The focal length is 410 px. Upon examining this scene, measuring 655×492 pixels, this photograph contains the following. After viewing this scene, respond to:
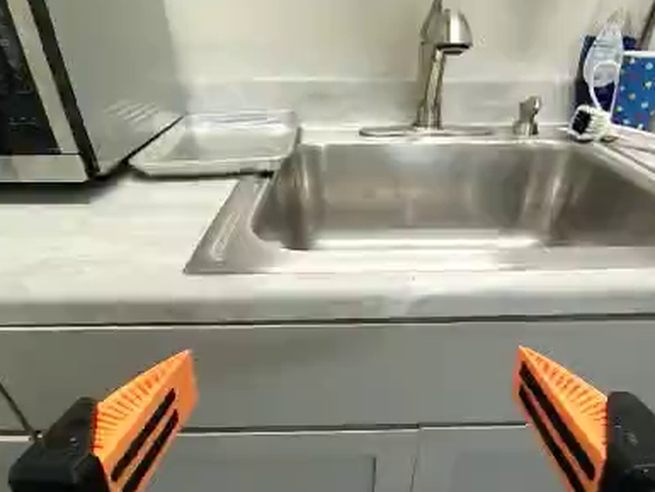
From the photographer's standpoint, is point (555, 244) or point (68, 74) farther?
point (555, 244)

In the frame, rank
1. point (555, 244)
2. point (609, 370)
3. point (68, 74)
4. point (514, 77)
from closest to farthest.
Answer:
point (609, 370) → point (68, 74) → point (555, 244) → point (514, 77)

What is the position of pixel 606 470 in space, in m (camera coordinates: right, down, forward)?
(0.079, 0.064, 0.107)

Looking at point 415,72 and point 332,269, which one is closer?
point 332,269

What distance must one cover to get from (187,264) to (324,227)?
1.420ft

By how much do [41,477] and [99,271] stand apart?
1.106ft

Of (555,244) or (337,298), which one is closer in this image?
(337,298)

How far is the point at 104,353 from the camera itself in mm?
400

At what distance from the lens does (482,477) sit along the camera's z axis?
0.502m

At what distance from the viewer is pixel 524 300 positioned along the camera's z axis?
0.360 meters

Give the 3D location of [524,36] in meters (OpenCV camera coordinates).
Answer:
(0.396, -0.418, 0.814)

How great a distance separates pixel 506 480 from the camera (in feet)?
1.660

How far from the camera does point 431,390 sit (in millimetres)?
420

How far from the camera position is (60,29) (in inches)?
18.81

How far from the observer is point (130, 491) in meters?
0.129

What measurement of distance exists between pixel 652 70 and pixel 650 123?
89 mm

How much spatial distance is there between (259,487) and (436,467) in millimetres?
232

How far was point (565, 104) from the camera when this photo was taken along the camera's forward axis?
84.0 cm

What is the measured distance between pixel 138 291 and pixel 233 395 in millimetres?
147

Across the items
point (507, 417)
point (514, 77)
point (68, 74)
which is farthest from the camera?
point (514, 77)

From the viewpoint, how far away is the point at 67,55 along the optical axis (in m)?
0.491

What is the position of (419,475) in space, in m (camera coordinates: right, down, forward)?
(0.119, 0.297, 0.501)

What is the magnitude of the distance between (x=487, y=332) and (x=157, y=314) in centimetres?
31.0
